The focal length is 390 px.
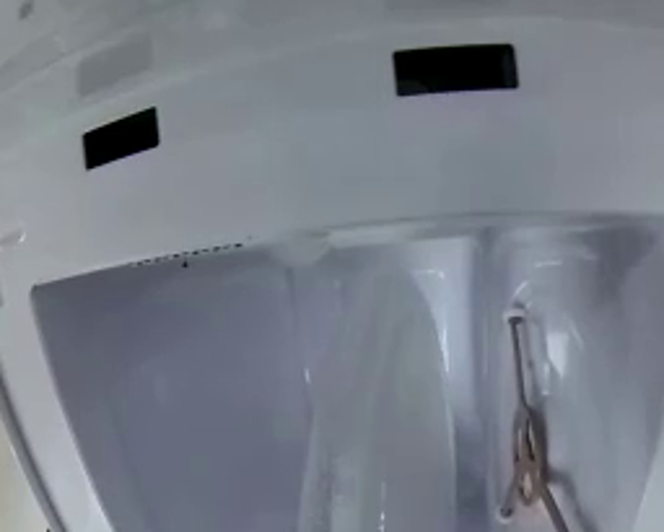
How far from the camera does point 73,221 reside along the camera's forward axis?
3.84 inches

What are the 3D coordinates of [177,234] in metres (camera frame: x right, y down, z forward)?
(-0.036, -0.008, 0.092)

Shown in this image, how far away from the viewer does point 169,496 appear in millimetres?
137

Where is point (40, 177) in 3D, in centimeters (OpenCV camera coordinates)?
(-7.9, -2.8, 9.9)

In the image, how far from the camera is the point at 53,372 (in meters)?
0.105

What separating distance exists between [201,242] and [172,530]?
0.125m

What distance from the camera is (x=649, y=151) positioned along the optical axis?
69 mm

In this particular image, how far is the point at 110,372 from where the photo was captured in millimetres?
125

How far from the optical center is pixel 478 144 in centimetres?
7.7

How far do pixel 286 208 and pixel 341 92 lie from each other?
0.026 meters

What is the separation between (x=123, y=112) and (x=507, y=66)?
84mm

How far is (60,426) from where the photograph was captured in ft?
0.348

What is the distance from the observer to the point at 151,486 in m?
0.129

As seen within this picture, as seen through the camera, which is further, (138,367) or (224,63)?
(138,367)

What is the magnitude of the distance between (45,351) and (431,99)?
0.402 feet

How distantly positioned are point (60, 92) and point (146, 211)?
0.043m

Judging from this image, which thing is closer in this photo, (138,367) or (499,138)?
(499,138)

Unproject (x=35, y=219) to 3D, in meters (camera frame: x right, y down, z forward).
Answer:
(-0.082, -0.017, 0.100)

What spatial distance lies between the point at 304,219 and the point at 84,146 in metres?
0.061

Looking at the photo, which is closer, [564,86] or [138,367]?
[564,86]

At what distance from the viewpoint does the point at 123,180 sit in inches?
3.68
